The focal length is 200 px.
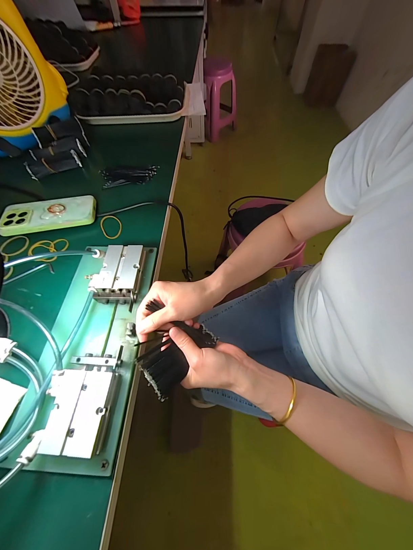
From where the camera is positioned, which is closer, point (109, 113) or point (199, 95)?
point (109, 113)

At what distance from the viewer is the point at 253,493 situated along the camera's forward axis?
73.1cm

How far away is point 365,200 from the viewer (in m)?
0.211

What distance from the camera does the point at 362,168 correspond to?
0.672ft

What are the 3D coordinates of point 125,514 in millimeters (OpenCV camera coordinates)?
(-244, 719, 608)

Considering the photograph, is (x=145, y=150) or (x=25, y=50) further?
(x=145, y=150)

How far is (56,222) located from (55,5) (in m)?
0.881

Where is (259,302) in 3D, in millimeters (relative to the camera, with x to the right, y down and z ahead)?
(134, 69, 513)

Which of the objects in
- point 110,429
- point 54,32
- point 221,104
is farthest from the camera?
point 221,104

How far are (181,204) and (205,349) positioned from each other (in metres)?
1.259

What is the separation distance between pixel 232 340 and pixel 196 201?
116.1 centimetres

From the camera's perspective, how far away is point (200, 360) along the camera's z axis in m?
0.245

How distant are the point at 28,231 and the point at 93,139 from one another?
0.378 m

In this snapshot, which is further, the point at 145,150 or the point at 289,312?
the point at 145,150

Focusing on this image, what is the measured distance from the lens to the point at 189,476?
710mm

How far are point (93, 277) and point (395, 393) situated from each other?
37.5cm

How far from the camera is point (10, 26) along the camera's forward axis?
0.387 meters

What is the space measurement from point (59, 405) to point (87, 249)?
0.729ft

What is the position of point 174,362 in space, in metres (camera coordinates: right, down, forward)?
(-0.041, 0.111, 0.258)

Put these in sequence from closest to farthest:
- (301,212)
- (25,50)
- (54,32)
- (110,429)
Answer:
(110,429) → (301,212) → (25,50) → (54,32)

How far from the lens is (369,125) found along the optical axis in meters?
0.198

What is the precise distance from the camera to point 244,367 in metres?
0.256

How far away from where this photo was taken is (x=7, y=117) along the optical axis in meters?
0.445
